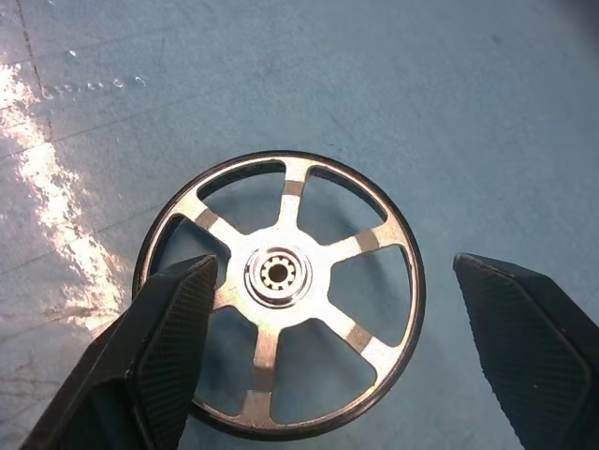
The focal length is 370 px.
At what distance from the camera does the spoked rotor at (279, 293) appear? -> 0.102 m
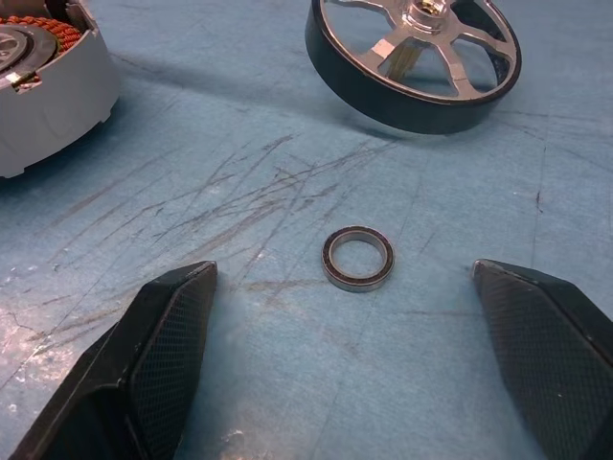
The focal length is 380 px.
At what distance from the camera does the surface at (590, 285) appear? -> 0.111 m
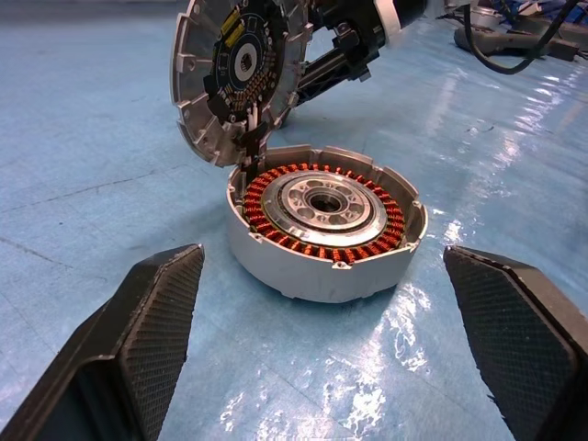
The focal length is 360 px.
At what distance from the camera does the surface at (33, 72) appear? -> 0.321 m
